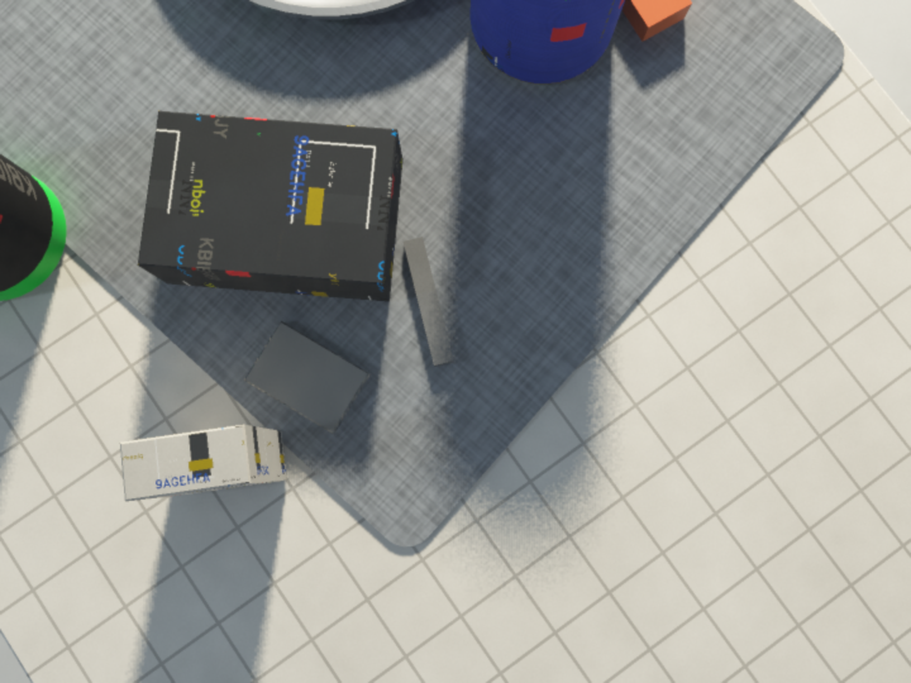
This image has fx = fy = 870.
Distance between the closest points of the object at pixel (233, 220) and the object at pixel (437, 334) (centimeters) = 0.4
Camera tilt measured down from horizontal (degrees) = 82
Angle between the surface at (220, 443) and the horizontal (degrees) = 0
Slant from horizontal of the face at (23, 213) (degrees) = 90
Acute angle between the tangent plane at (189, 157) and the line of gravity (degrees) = 90
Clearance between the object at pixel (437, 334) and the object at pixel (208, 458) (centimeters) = 8.0
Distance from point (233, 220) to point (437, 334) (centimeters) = 10.8
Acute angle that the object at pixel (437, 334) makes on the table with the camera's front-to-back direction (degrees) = 13
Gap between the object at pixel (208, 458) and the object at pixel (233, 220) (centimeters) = 6.7
